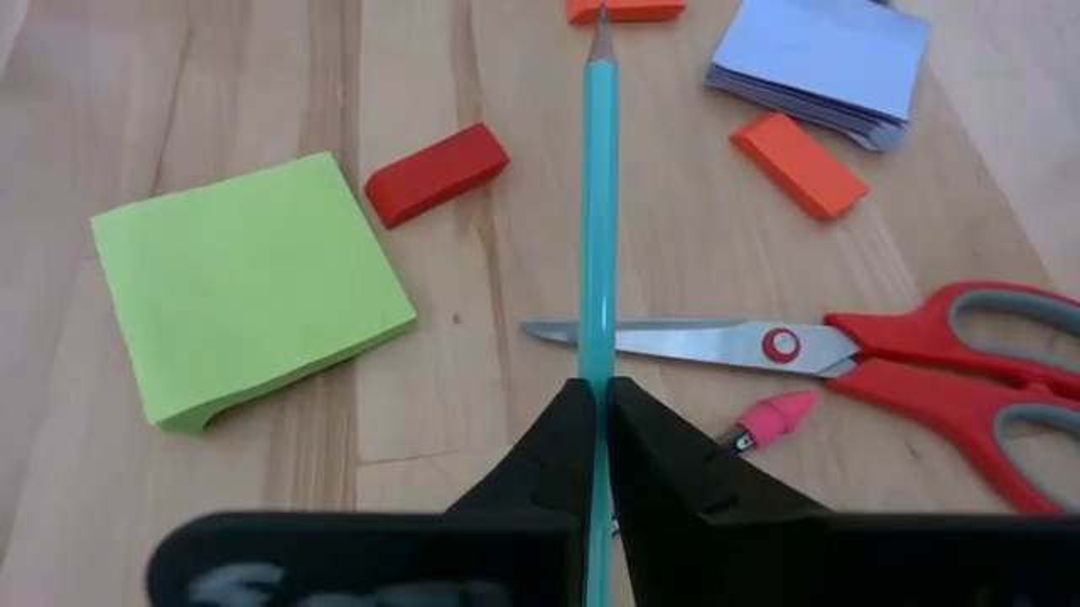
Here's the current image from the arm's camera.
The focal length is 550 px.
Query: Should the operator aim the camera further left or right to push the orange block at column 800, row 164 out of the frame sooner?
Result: Left.
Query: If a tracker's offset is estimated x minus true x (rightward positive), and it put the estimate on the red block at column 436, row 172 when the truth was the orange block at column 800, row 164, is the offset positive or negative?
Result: Negative.
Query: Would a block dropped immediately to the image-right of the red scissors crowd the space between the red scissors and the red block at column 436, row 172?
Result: No.
